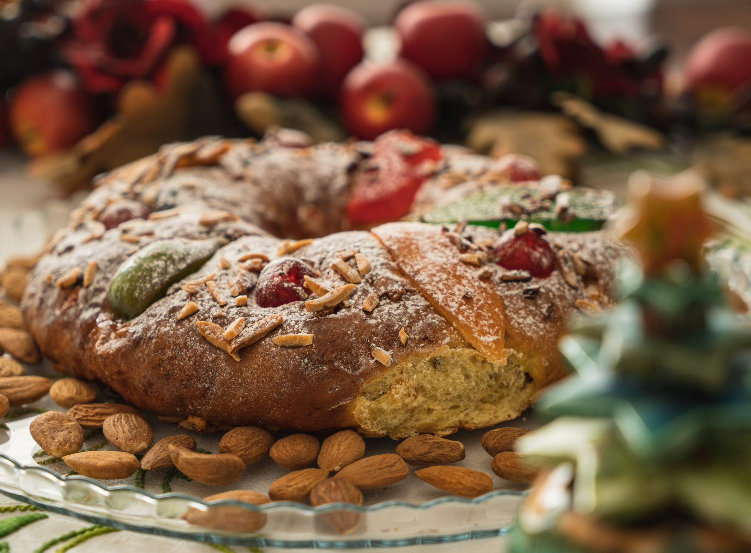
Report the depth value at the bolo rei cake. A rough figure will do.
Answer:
33 cm
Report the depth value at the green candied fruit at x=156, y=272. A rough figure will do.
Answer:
35 cm
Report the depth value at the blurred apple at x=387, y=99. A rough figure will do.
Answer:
56 cm
